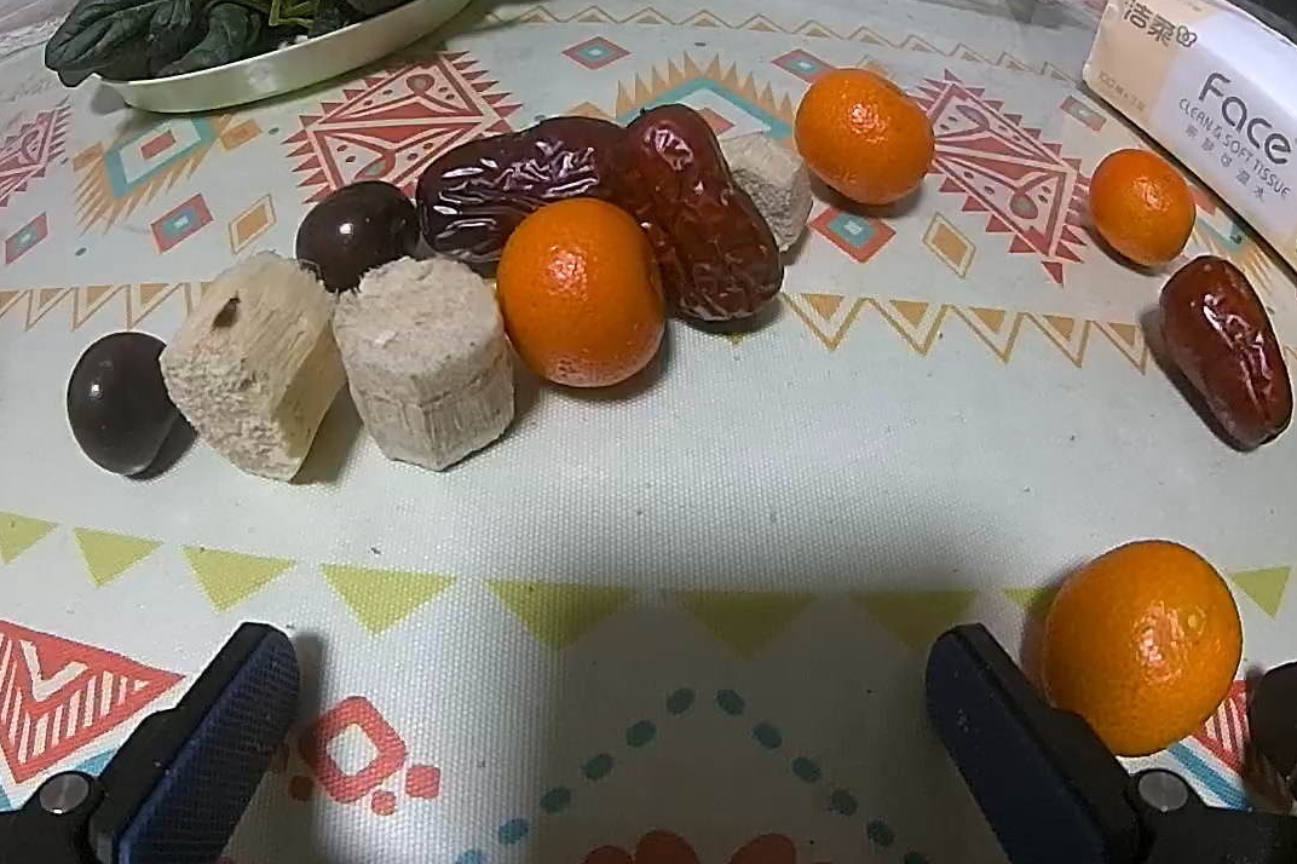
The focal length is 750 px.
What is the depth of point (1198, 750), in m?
0.097
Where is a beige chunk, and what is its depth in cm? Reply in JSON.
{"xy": [251, 368], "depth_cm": 11.1}
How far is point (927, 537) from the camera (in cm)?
12.7
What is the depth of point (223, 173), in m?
0.196
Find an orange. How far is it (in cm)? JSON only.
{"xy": [580, 292], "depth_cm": 12.2}
